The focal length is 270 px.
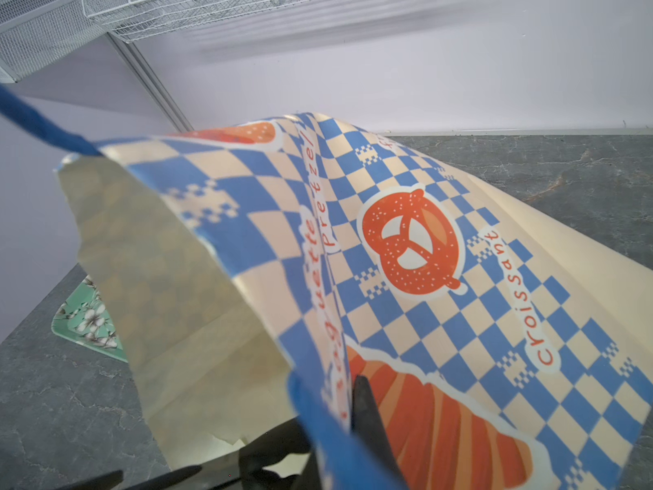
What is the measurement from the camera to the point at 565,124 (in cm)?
44.5

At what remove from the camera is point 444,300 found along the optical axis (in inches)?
6.28

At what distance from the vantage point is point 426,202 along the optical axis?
0.19m

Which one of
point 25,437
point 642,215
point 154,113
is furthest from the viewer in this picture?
point 154,113

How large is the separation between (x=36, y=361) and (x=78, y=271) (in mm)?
175

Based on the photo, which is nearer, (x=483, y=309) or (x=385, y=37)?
(x=483, y=309)

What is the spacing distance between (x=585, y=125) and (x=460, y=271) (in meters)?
0.49

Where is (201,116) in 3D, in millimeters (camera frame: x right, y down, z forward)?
(-347, -340, 797)

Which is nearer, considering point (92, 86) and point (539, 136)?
point (539, 136)

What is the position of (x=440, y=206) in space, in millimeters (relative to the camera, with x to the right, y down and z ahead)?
(83, -26, 192)

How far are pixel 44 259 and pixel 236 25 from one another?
628 millimetres

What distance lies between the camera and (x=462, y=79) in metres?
0.46

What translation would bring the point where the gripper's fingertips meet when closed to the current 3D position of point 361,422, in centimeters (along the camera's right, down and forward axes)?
(0.2, -0.4, -2.3)

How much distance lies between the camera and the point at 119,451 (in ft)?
1.22

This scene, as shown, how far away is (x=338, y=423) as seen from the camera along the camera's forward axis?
71 millimetres

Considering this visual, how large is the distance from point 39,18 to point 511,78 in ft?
2.56

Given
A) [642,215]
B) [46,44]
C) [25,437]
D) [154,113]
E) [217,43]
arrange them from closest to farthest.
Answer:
[642,215], [25,437], [46,44], [217,43], [154,113]

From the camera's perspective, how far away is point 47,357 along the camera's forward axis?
509 millimetres

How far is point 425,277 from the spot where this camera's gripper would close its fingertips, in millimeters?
94

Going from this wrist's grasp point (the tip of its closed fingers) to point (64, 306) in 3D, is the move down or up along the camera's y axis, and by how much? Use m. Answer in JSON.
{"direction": "down", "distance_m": 0.055}

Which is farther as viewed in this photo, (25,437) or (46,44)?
(46,44)

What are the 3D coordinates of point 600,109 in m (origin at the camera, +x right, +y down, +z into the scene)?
(0.455, -0.211, 0.412)

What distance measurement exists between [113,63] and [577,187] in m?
0.99

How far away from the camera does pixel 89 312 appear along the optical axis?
21.03 inches

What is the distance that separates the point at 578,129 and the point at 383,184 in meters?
0.48

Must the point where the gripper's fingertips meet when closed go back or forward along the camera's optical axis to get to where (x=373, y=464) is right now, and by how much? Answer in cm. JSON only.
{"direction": "back", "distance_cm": 3.5}

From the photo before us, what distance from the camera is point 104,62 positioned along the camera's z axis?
0.68 metres
